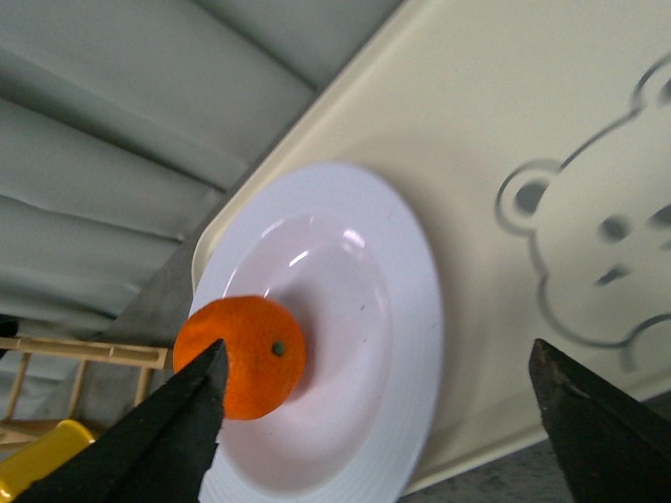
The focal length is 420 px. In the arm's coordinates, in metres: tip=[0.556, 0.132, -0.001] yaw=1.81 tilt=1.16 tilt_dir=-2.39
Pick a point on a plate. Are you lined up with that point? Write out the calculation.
Plate: at (327, 243)
Where the gripper would land if lowered vertically: (546, 382)
Gap right in the image ≈ -0.121 m
Gap up in the image ≈ 0.098 m
Image right, in the arm's axes = (cos(yaw), sin(yaw)) = (cos(1.81), sin(1.81)) = (-0.237, 0.972)
Image up, in the arm's axes = (-sin(yaw), cos(yaw)) = (-0.972, -0.237)
Move = gap right · image right + gap up · image up = -0.121 · (-0.237, 0.972) + 0.098 · (-0.972, -0.237) = (-0.067, -0.141) m
New position = tip + move = (0.556, 0.132) + (-0.067, -0.141) = (0.489, -0.009) m
Length of the move = √((-0.067)² + (-0.141)²) = 0.156 m
Lined up (within 0.02 m)? 0.156 ≥ 0.02, so no
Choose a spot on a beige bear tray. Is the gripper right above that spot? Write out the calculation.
Beige bear tray: at (514, 117)
Where the gripper would land if lowered vertically: (546, 382)
Gap right in the image ≈ 0.008 m, ignoring height (the point only appears left of the landing spot because of the viewpoint)
Gap up in the image ≈ 0.123 m
Image right, in the arm's axes = (cos(yaw), sin(yaw)) = (cos(1.81), sin(1.81)) = (-0.237, 0.972)
Image up, in the arm's axes = (-sin(yaw), cos(yaw)) = (-0.972, -0.237)
Move = gap right · image right + gap up · image up = 0.008 · (-0.237, 0.972) + 0.123 · (-0.972, -0.237) = (-0.121, -0.021) m
New position = tip + move = (0.556, 0.132) + (-0.121, -0.021) = (0.435, 0.111) m
Length of the move = √((-0.121)² + (-0.021)²) = 0.123 m
Lined up (within 0.02 m)? 0.123 ≥ 0.02, so no
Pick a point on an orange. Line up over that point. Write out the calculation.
Orange: at (262, 334)
Where the gripper would land if lowered vertically: (546, 382)
Gap right in the image ≈ -0.125 m
Gap up in the image ≈ 0.031 m
Image right, in the arm's axes = (cos(yaw), sin(yaw)) = (cos(1.81), sin(1.81)) = (-0.237, 0.972)
Image up, in the arm's axes = (-sin(yaw), cos(yaw)) = (-0.972, -0.237)
Move = gap right · image right + gap up · image up = -0.125 · (-0.237, 0.972) + 0.031 · (-0.972, -0.237) = (-0.001, -0.129) m
New position = tip + move = (0.556, 0.132) + (-0.001, -0.129) = (0.555, 0.003) m
Length of the move = √((-0.001)² + (-0.129)²) = 0.129 m
Lined up before moving (within 0.02 m)? 0.129 ≥ 0.02, so no
